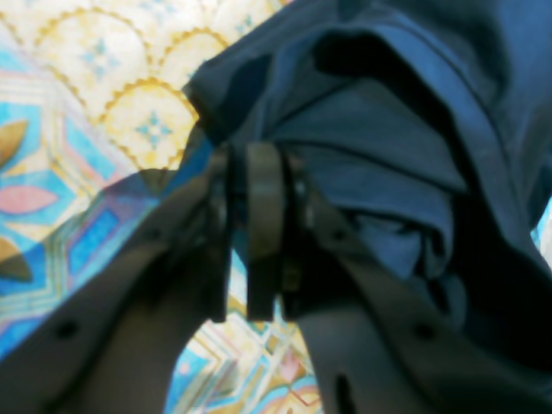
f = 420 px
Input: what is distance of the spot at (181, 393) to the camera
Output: About 15.4 cm from the camera.
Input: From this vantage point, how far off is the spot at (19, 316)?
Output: 11.8 cm.
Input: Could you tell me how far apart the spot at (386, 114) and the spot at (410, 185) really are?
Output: They're about 2.9 cm apart.
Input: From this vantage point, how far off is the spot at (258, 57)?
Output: The spot at (258, 57) sits about 14.5 cm away.
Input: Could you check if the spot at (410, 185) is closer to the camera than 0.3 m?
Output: Yes.
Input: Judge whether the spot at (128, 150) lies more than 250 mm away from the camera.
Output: No.
